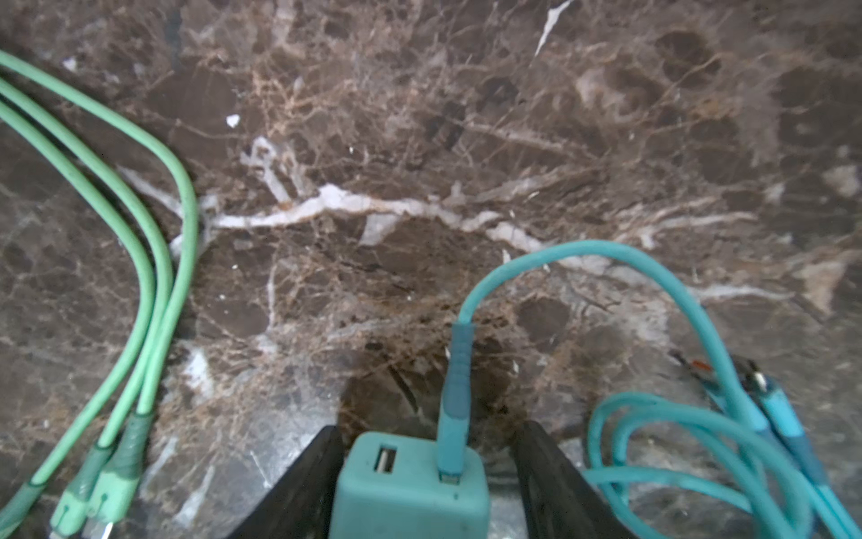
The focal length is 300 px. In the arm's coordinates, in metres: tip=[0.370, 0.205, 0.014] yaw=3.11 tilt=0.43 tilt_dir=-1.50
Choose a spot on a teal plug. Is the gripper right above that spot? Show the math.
Teal plug: pixel (401, 490)
Where the gripper would land: (431, 440)
Offset right in the image: about -0.006 m
Offset up in the image: about 0.002 m
Image right, in the arm's axes = (cos(yaw), sin(yaw)) = (cos(3.11), sin(3.11)) = (-1.000, 0.032)
Image up, in the arm's axes = (-sin(yaw), cos(yaw)) = (-0.032, -1.000)
Move = offset right * image right + offset up * image up = -0.006 * (-1.000, 0.032) + 0.002 * (-0.032, -1.000) = (0.006, -0.002) m
Target = tip + move = (0.370, 0.205) + (0.006, -0.002) = (0.376, 0.203) m
Distance to move = sqrt(0.006^2 + (-0.002)^2) = 0.006 m
Lined up (within 0.02 m)? 0.006 < 0.02, so yes
